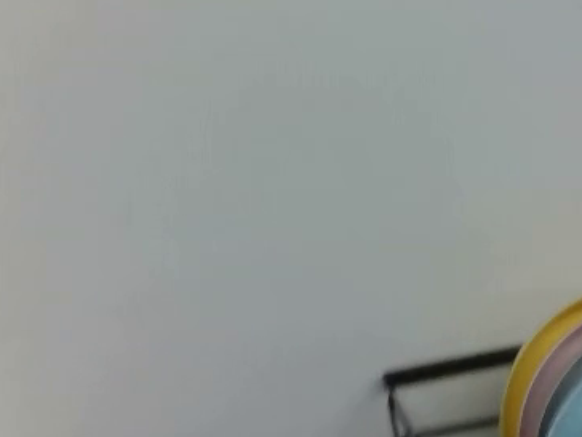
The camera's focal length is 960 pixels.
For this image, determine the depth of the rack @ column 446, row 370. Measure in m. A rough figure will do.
0.71 metres
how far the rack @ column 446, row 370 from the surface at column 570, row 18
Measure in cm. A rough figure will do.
26 centimetres
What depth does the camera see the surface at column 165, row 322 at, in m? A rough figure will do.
0.66 metres
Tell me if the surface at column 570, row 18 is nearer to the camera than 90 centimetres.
Yes
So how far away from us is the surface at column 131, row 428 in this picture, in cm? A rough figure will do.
68 centimetres
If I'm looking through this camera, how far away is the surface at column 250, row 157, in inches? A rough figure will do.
25 inches
